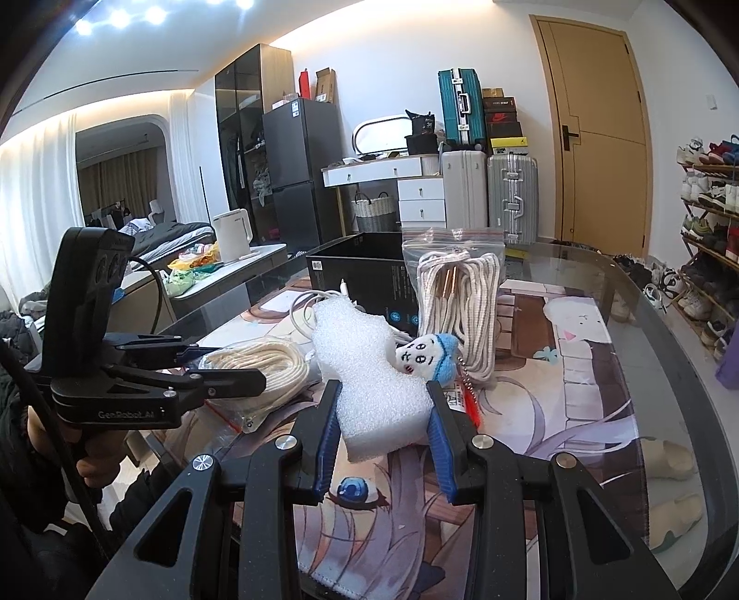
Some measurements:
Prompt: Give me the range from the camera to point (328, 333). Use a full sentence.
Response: From the look of it, point (328, 333) is 144 millimeters from the camera.

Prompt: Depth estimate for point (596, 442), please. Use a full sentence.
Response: Point (596, 442) sits 133 millimeters from the camera.

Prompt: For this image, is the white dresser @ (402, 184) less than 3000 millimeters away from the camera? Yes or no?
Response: yes

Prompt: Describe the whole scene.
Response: A gripper holds a piece of white foam over a glass table covered with an illustrated mat, where bundles of pale cord, a black box and a small plush toy also lie. A second handheld gripper is held on the left. Behind the table are a dark fridge, a white dresser, stacked suitcases, a closed door and a rack full of shoes.

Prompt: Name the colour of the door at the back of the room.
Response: Light brown

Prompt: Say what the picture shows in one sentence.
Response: The picture shows a gripper holding white foam above a cluttered table in a lived-in room, with another handheld gripper to the left.

